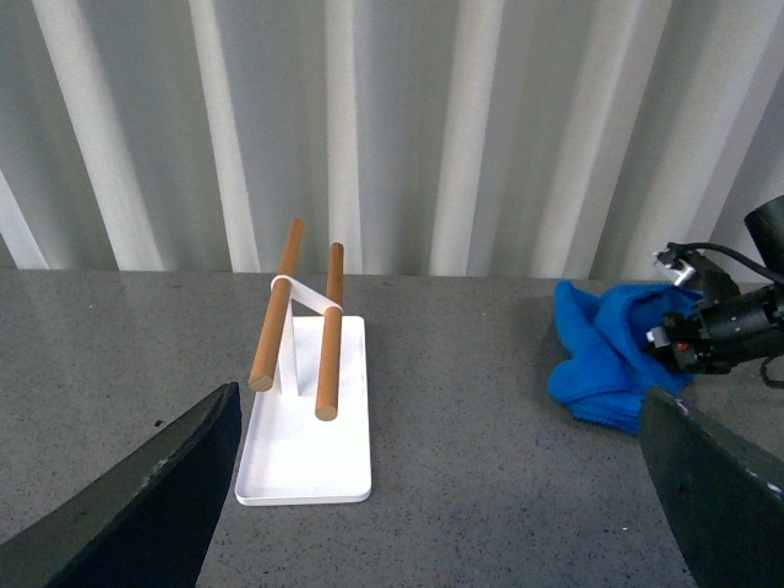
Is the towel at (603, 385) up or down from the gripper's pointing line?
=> down
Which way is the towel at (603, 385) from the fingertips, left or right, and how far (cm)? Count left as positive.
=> -17.9
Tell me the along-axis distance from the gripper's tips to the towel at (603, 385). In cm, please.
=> 25.9
